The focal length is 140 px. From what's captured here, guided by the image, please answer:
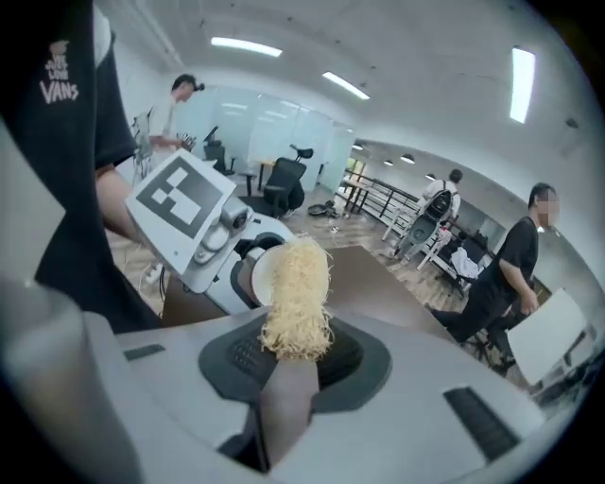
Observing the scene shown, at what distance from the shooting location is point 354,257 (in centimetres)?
63.1

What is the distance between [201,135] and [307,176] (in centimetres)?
319.6

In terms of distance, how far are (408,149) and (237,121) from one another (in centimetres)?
454.5

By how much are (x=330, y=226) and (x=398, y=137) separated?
327.8 cm

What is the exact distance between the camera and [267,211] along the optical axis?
1.544 metres

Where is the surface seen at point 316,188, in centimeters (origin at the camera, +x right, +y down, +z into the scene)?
(56.0, -186.3, 516.6)

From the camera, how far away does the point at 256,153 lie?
3393mm

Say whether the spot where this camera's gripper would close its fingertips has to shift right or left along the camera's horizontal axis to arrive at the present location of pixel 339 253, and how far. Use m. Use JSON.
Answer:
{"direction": "right", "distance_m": 0.181}

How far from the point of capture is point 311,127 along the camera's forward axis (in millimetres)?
3536

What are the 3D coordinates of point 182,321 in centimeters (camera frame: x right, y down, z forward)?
(-28.7, 20.3, 25.8)

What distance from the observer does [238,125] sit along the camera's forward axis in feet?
9.287

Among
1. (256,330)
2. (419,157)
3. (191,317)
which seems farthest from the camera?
(419,157)

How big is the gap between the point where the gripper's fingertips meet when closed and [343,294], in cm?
38.6

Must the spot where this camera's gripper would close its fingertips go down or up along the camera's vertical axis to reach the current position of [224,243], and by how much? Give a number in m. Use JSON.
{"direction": "up", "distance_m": 0.048}

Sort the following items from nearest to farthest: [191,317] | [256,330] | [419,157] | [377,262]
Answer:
[256,330] < [191,317] < [377,262] < [419,157]

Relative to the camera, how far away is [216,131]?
106.02 inches

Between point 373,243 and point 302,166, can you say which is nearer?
point 302,166

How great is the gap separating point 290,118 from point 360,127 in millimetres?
2534

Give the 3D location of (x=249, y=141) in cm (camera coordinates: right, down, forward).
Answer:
(-134.1, -249.9, 314.8)

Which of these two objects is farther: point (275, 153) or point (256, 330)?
point (275, 153)

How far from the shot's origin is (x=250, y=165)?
3510 millimetres

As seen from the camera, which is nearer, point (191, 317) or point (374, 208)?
point (191, 317)

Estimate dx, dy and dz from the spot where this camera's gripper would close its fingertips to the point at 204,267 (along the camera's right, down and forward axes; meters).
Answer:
(-0.086, -0.024, 0.014)

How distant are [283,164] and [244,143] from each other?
2.431 metres

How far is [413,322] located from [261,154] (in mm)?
4260

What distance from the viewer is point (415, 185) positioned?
15.279ft

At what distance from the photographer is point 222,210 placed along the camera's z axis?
0.399 feet
